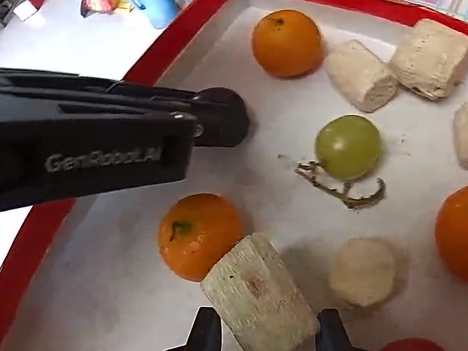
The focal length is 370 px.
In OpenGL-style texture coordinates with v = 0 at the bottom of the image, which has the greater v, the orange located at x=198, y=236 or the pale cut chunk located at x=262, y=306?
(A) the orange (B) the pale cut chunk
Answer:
A
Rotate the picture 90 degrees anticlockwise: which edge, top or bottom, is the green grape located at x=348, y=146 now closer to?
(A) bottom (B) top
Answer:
B
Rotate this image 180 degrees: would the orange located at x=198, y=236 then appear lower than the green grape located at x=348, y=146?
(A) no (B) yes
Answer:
A
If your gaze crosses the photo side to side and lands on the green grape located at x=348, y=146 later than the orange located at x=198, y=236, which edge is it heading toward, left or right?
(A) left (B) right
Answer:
B
